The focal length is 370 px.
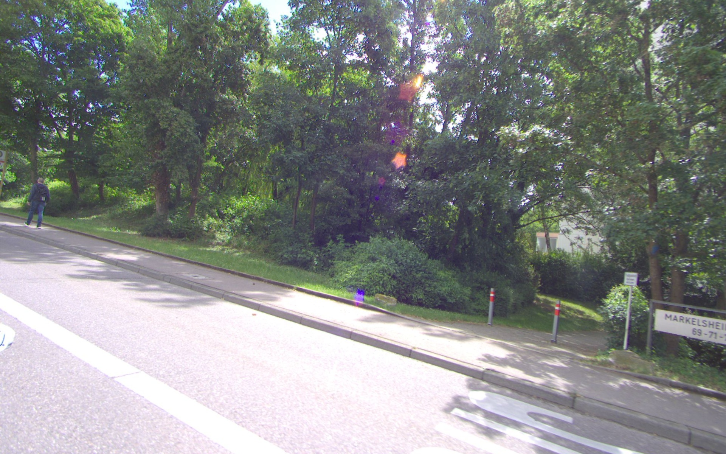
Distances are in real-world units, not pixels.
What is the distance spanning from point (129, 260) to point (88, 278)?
2.56 m

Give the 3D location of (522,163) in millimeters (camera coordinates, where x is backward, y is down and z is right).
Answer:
(-7123, -1351, 3009)

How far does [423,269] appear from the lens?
34.9 ft

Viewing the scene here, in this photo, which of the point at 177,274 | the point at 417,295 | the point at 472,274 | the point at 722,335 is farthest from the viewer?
the point at 472,274

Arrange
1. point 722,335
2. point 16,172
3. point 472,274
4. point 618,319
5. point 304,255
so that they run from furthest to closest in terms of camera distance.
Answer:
point 16,172 > point 304,255 > point 472,274 > point 618,319 > point 722,335

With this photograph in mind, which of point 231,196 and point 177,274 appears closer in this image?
point 177,274

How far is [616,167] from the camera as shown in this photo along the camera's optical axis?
709cm

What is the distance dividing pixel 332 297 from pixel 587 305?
20520 mm

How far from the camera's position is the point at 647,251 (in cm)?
713

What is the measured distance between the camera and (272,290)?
27.6ft

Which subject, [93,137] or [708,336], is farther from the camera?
[93,137]

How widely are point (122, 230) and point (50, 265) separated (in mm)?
11701

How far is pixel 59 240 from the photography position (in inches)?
472

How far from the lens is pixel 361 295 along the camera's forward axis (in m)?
9.98

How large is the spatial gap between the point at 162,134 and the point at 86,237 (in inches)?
209

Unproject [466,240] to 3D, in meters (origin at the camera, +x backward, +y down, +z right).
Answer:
(-13.29, 0.12, 3.63)

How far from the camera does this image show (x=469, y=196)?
496 inches

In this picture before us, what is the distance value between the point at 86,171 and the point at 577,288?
34756 mm

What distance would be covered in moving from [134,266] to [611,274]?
84.4ft

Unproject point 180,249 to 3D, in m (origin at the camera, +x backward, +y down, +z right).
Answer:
(-13.48, 0.45, -6.66)

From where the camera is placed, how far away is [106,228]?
17827 millimetres

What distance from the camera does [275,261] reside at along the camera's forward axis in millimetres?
15524

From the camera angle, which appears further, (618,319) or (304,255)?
(304,255)
